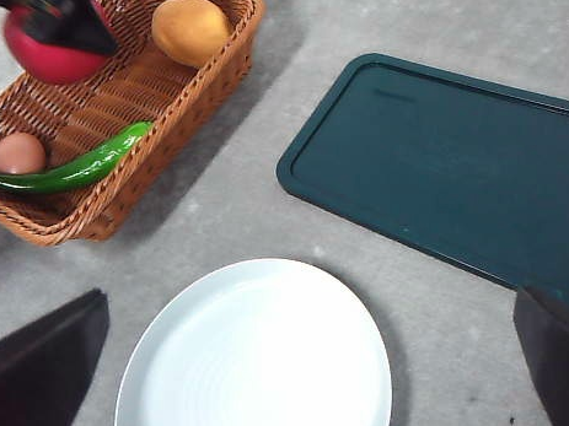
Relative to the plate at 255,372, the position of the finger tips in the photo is higher.
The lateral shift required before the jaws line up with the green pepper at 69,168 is 0.209 m to the left.
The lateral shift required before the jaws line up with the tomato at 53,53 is 0.194 m to the left.
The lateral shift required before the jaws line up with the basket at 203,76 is 0.091 m to the left.
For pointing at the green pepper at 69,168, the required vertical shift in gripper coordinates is down.
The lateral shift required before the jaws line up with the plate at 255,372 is 0.038 m to the left.
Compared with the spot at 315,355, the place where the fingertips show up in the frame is higher.
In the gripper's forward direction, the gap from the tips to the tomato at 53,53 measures 0.319 m.
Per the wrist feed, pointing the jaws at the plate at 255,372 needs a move down.
